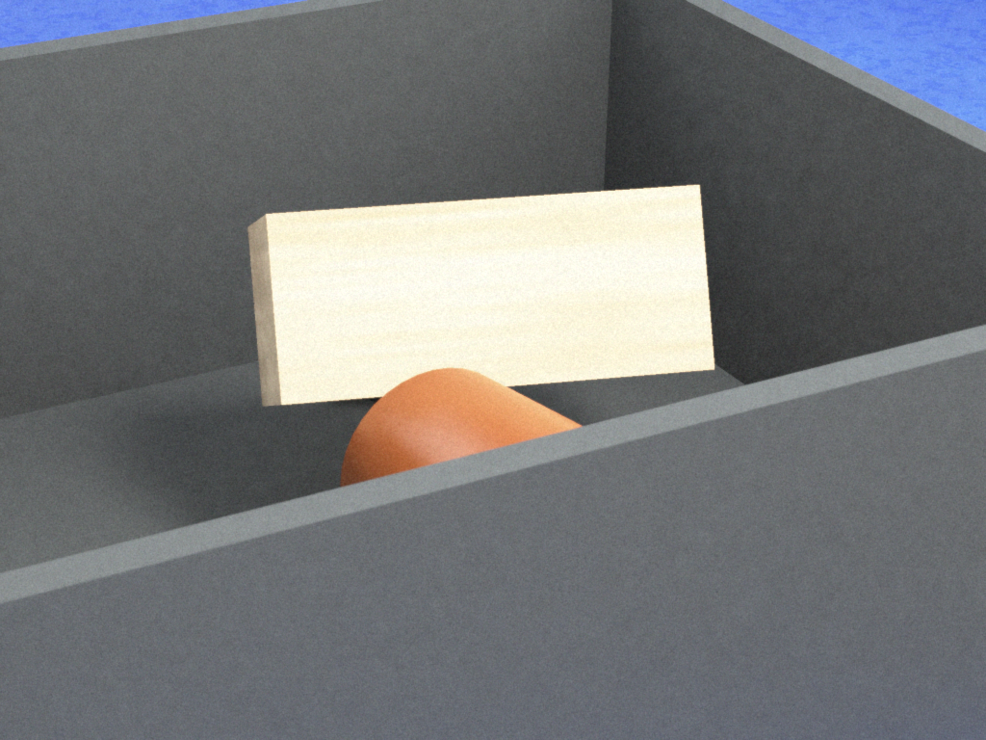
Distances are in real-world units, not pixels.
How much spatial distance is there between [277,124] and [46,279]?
0.289 ft

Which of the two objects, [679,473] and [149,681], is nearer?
[149,681]

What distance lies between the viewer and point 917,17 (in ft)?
3.959

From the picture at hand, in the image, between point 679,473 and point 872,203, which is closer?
point 679,473

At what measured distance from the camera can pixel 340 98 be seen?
838 mm

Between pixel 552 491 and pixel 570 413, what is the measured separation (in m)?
0.274

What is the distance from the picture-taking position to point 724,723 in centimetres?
61.7

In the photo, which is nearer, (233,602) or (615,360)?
(233,602)

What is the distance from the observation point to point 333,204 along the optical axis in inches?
33.59

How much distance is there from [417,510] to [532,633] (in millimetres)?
48

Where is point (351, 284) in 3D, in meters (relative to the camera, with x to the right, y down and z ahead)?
(-0.038, -0.023, 0.713)

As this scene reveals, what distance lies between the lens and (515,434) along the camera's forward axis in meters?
0.661

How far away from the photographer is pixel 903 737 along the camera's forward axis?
0.652 m

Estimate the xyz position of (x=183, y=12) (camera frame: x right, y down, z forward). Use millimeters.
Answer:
(-140, -162, 1190)

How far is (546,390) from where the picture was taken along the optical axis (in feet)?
2.782

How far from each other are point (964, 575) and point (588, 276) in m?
0.145

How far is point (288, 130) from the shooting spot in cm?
83.3
